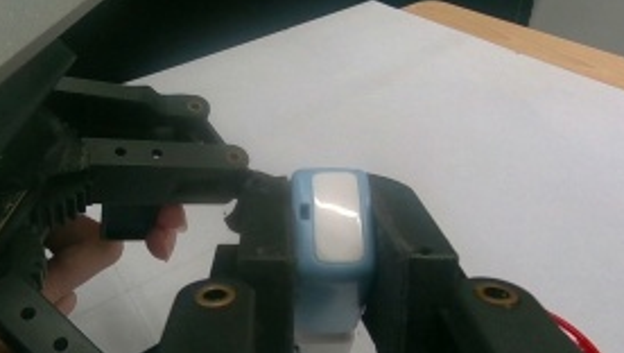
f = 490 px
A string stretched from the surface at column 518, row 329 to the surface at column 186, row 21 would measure 62.6 cm.
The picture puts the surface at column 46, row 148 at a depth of 9.8 cm.
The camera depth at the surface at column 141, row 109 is 13.7 cm.
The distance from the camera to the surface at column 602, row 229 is 28.0 cm.
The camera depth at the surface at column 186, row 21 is 62.7 cm.
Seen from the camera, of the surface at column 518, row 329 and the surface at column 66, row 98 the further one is the surface at column 66, row 98.
